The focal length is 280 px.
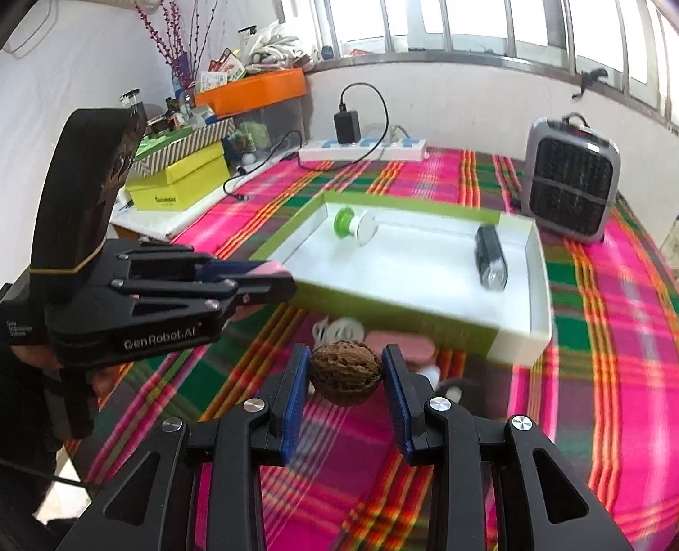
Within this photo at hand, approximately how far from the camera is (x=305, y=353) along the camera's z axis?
0.355 feet

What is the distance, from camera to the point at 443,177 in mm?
393

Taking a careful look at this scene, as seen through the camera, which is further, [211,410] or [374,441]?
[211,410]

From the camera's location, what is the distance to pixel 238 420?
68mm

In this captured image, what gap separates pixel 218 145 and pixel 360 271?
0.447 m

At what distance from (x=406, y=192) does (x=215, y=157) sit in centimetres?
39.2

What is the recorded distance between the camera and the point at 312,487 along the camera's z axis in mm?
123

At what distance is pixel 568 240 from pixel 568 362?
17.2 cm

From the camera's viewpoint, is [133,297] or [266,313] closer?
[133,297]

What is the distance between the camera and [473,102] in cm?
45.3

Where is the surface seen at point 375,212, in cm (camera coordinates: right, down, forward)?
(4.0, -7.0, 30.2)

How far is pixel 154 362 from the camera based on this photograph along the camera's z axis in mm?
206

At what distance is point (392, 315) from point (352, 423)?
7.4 cm

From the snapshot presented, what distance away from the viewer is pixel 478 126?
0.480m

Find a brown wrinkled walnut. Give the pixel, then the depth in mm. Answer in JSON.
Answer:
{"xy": [346, 374], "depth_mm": 101}

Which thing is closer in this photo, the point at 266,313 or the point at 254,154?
the point at 266,313

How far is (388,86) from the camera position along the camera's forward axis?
0.522 meters

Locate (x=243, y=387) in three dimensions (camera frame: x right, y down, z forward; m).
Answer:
(-0.070, 0.080, 0.180)
